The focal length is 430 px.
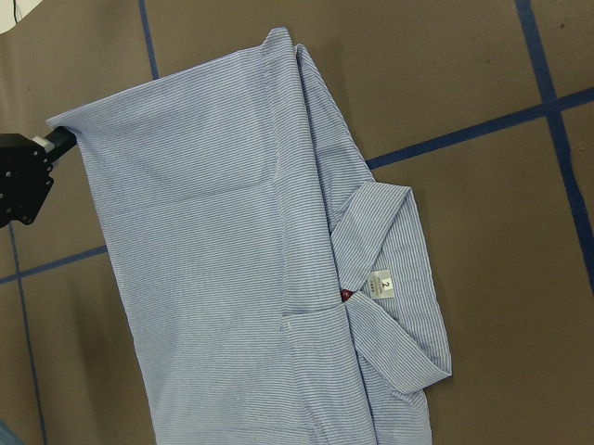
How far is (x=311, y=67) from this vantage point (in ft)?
1.355

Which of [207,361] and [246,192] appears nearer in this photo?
[246,192]

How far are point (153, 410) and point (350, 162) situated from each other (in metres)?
0.387

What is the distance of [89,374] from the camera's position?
2.011 feet

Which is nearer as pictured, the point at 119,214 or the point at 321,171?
the point at 321,171

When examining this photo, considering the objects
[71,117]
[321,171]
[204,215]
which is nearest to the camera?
[321,171]

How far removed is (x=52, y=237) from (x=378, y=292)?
515 mm

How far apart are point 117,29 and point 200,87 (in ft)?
0.667

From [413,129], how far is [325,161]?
8.6cm

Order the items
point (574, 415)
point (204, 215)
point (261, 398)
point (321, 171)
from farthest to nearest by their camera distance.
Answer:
point (204, 215) > point (261, 398) > point (321, 171) > point (574, 415)

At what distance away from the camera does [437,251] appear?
0.371m

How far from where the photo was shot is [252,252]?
45.2cm

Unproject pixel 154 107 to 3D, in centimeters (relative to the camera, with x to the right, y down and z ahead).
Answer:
(-16.1, -12.8, 48.1)

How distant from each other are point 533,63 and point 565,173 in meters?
0.089

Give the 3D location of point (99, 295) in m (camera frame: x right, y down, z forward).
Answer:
(-0.275, 0.103, 0.595)

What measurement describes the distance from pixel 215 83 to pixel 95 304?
0.360 metres

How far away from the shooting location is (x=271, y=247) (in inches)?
17.34

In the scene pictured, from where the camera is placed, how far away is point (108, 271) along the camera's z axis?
1.922ft

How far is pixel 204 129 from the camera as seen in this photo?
0.467 meters

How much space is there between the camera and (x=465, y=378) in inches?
14.27

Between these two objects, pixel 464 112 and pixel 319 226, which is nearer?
pixel 464 112

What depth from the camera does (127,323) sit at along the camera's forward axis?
0.568m

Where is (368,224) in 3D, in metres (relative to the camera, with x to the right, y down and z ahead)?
(0.063, 0.003, 0.389)
